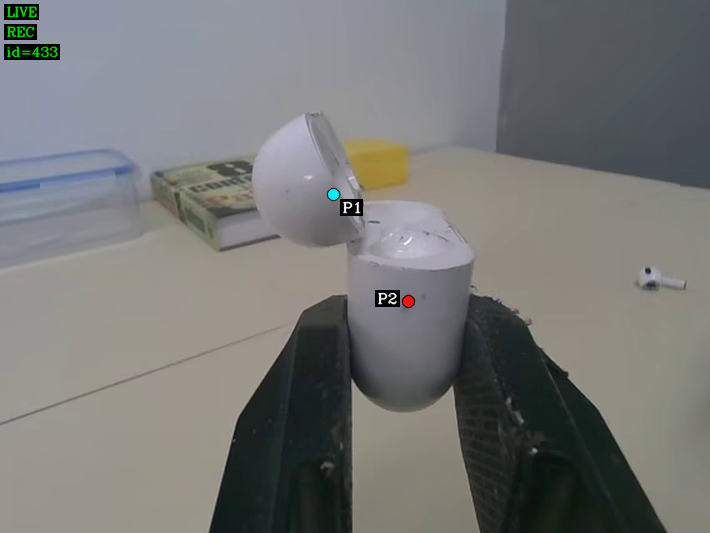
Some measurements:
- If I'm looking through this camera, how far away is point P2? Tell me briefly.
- 7.3 cm from the camera.
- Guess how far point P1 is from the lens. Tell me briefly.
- Point P1 sits about 7.1 cm away.
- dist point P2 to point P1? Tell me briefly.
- Estimated: 1.9 cm.
